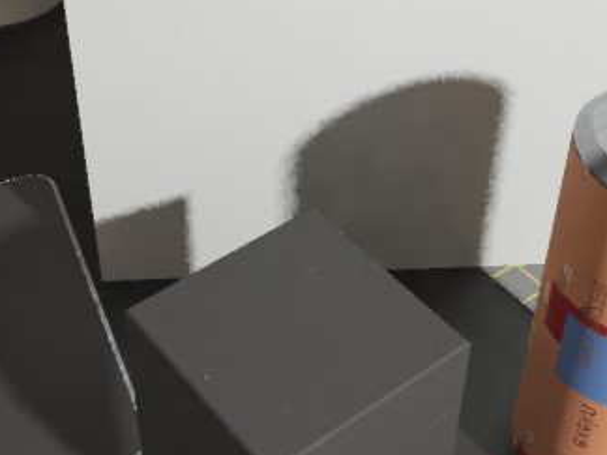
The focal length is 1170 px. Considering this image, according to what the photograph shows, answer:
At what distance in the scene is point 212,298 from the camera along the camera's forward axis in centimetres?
32.9

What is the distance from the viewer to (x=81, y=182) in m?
0.484

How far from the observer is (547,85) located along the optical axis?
0.394m

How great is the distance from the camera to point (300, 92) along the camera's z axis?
0.387 meters

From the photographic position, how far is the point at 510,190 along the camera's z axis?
426 millimetres

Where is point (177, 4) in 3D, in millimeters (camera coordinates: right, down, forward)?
(-39, -69, 358)

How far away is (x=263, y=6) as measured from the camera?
36.1 cm

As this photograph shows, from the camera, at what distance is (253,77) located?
1.249ft

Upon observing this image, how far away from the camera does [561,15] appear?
0.374 meters

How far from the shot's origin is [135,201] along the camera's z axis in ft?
1.363
